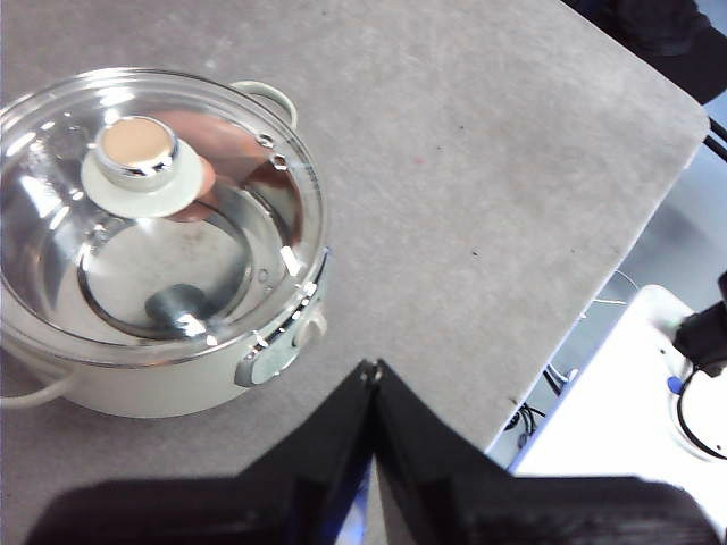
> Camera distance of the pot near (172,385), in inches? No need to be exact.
Approximately 13 inches
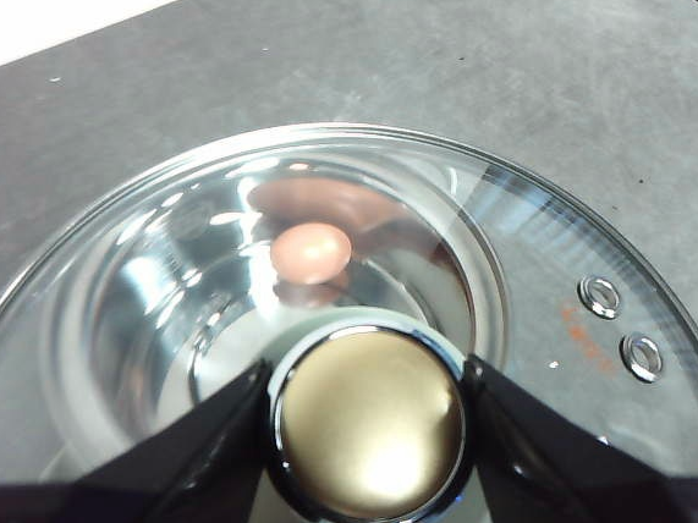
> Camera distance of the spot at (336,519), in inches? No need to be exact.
Approximately 4 inches
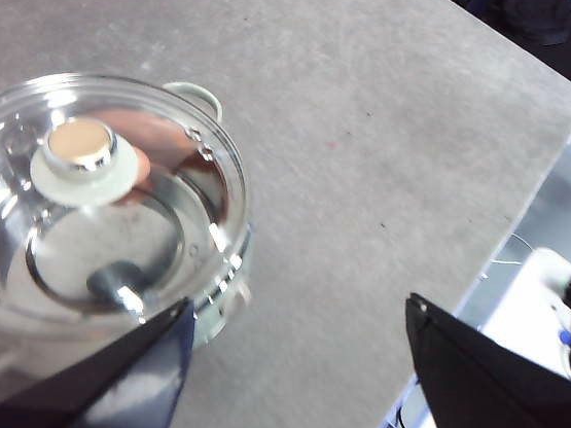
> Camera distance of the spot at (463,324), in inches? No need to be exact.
Approximately 4 inches
